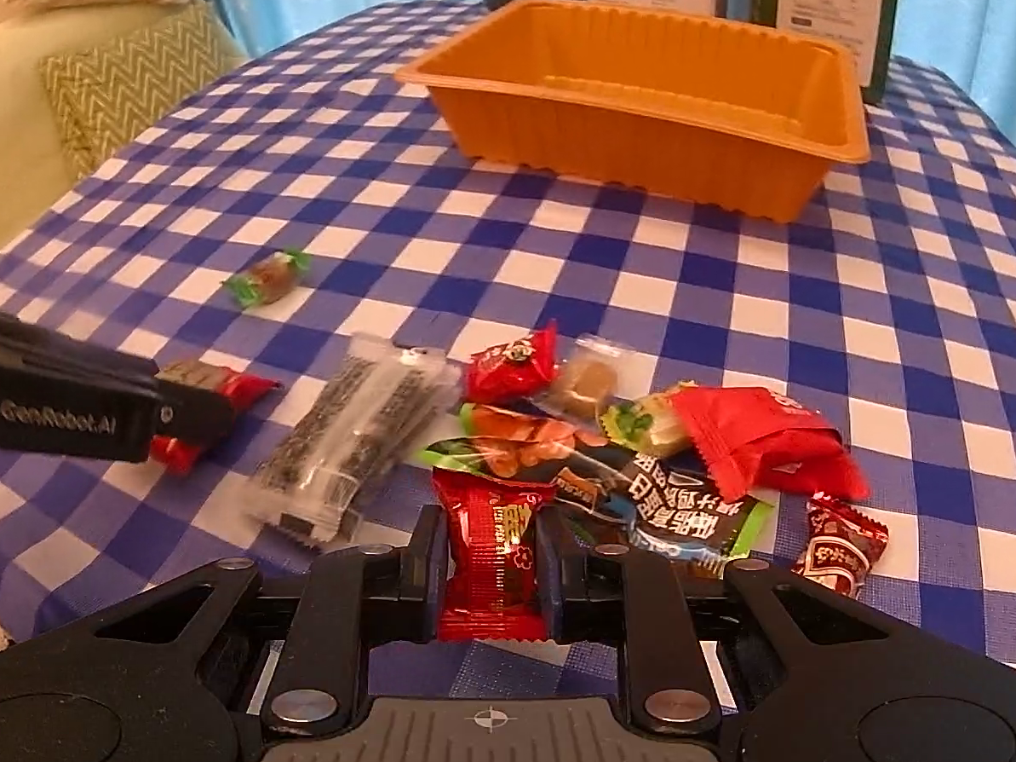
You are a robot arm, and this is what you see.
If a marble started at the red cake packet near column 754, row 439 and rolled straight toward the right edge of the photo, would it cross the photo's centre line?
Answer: no
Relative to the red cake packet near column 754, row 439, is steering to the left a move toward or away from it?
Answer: away from
